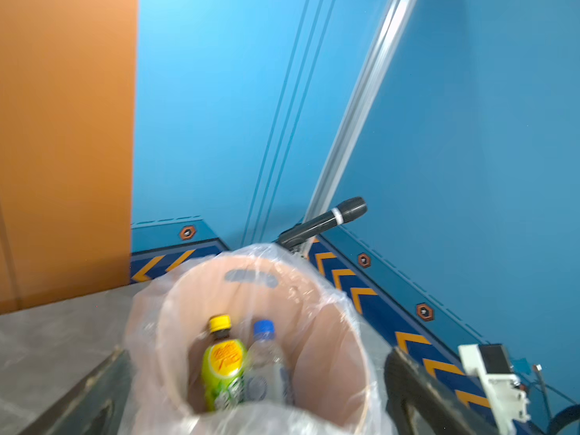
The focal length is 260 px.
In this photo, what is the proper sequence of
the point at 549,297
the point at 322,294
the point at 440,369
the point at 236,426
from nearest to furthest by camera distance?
1. the point at 236,426
2. the point at 322,294
3. the point at 549,297
4. the point at 440,369

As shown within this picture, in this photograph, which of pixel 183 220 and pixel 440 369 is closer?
pixel 183 220

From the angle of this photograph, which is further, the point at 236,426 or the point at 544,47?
the point at 544,47

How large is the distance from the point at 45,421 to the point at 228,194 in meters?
0.639

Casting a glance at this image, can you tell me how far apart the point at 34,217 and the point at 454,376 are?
37.93 inches

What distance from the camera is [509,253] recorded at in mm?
610

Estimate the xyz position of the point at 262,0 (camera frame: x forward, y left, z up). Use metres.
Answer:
(0.490, 0.054, 0.382)

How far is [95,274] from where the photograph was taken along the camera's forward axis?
21.26 inches

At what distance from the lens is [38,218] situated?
1.374 ft

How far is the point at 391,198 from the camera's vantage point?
0.772 meters

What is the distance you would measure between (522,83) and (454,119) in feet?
0.384

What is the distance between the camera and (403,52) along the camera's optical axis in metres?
0.716

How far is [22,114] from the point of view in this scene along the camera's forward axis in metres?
0.341

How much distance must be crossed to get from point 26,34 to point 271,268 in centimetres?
44.2

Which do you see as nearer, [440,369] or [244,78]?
[244,78]

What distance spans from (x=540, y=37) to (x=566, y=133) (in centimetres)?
17.3

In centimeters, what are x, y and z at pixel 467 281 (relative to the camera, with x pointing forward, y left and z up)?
(66.6, -40.3, -13.8)

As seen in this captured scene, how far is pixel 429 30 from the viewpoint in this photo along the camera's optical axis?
0.669m

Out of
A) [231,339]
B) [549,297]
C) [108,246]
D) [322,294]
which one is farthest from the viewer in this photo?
[549,297]

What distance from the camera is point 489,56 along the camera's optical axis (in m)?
0.599

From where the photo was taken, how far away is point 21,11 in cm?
29.6

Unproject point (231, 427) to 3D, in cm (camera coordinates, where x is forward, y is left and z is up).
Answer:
(18.6, 4.2, -14.0)

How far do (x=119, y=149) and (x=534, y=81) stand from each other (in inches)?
31.05
